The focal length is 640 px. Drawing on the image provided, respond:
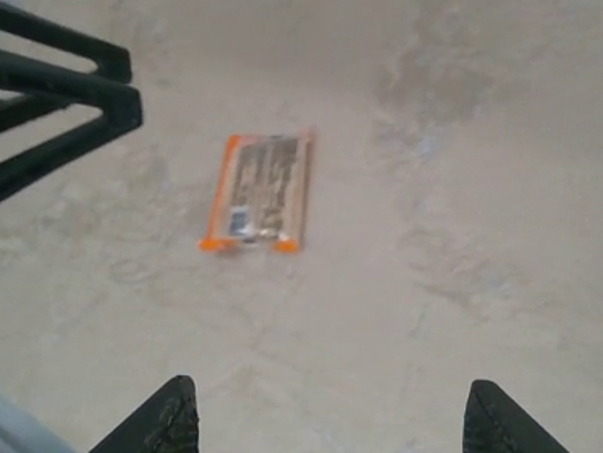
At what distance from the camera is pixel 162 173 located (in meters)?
0.545

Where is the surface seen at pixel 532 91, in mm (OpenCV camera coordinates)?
(158, -92, 424)

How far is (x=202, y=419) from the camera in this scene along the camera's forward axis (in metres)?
0.452

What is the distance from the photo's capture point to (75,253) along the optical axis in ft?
1.826

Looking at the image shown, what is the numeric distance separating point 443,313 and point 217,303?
170 millimetres

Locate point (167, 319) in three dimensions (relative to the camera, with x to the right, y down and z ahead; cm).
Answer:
(-10.2, 7.0, 49.3)

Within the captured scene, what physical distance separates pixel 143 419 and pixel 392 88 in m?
0.420

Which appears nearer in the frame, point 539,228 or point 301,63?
point 539,228

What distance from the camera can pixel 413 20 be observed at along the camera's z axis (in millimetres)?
486

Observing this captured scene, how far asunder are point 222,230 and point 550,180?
23.4 centimetres

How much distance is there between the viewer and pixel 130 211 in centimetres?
54.6

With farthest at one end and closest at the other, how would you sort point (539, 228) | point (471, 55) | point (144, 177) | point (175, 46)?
point (175, 46), point (144, 177), point (471, 55), point (539, 228)

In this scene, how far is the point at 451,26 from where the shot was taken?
0.468 meters

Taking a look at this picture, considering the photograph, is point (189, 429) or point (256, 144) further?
point (256, 144)

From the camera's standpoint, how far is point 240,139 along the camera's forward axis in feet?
1.692

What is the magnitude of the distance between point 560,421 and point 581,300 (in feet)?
0.231

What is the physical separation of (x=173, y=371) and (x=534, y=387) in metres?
0.253

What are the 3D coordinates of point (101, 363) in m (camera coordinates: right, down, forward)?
(-0.156, 0.106, 0.507)

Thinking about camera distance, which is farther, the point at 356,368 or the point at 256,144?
the point at 256,144

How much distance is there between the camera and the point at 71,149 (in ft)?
0.748

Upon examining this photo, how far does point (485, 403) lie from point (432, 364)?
0.318 m

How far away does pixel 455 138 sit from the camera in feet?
1.439

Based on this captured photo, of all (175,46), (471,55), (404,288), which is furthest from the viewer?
(175,46)
